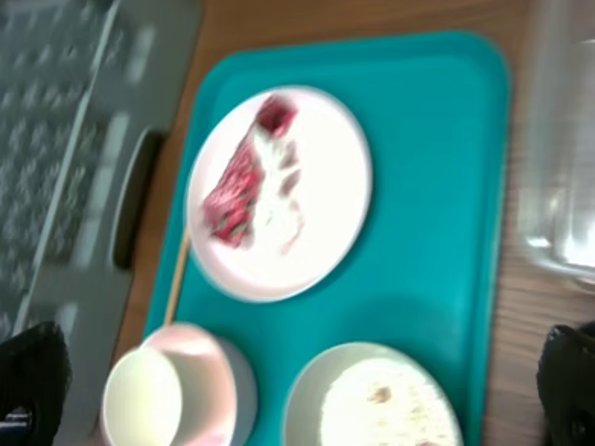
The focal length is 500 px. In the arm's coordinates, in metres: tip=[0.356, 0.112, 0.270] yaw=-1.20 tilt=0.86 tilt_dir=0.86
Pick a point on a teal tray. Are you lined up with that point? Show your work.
Teal tray: pixel (405, 296)
Going straight down, the gripper lands at: (502, 332)
Gap right in the image ~ -0.065 m
Gap up in the image ~ 0.025 m
Image right, in the arm's axes = (cos(yaw), sin(yaw)) = (cos(-1.20), sin(-1.20)) = (0.362, -0.932)
Image up, in the arm's axes = (-sin(yaw), cos(yaw)) = (0.932, 0.362)
Move = gap right * image right + gap up * image up = -0.065 * (0.362, -0.932) + 0.025 * (0.932, 0.362) = (0.000, 0.070) m
Target = tip + move = (0.356, 0.112) + (0.000, 0.070) = (0.356, 0.182) m
Distance to move = sqrt(0.000**2 + 0.070**2) = 0.070 m
Lined up (within 0.02 m)? 0.070 >= 0.02, so no
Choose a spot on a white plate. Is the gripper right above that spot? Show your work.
White plate: pixel (256, 273)
Going straight down, the gripper lands at: (502, 332)
Gap right in the image ~ -0.193 m
Gap up in the image ~ 0.046 m
Image right, in the arm's axes = (cos(yaw), sin(yaw)) = (cos(-1.20), sin(-1.20)) = (0.362, -0.932)
Image up, in the arm's axes = (-sin(yaw), cos(yaw)) = (0.932, 0.362)
Move = gap right * image right + gap up * image up = -0.193 * (0.362, -0.932) + 0.046 * (0.932, 0.362) = (-0.027, 0.197) m
Target = tip + move = (0.356, 0.112) + (-0.027, 0.197) = (0.329, 0.309) m
Distance to move = sqrt((-0.027)**2 + 0.197**2) = 0.199 m
Lined up (within 0.02 m)? 0.199 >= 0.02, so no
